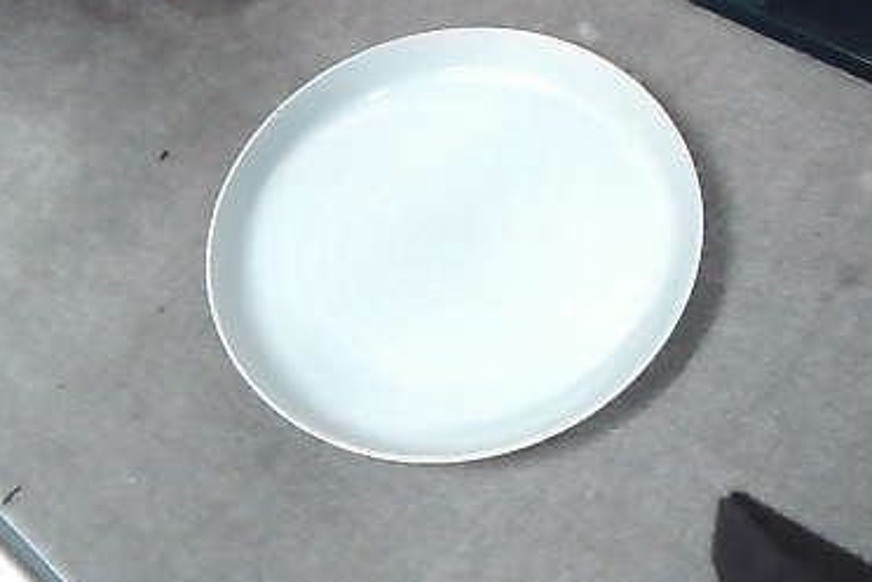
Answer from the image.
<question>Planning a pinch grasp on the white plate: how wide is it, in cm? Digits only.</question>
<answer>18.3</answer>
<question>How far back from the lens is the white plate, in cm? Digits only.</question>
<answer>40.8</answer>
